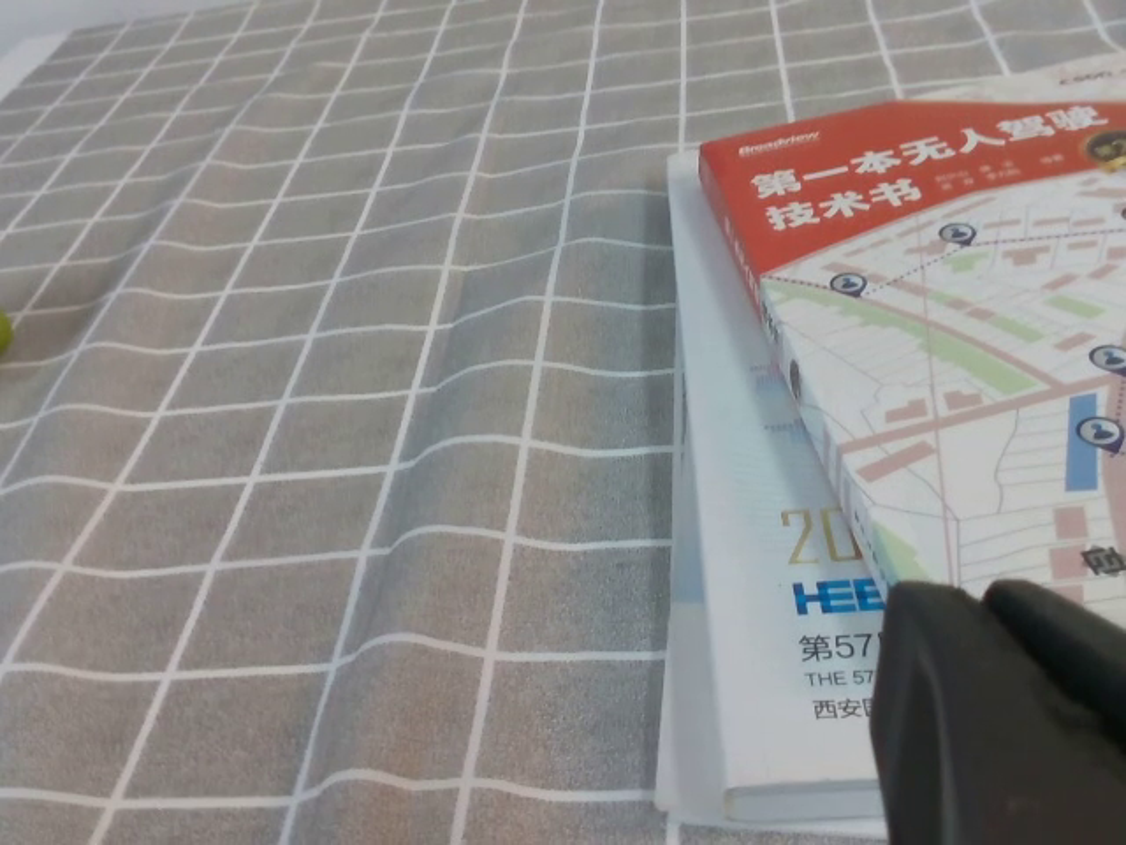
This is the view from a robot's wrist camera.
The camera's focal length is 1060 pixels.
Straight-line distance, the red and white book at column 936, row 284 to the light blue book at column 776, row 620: 12.2 cm.
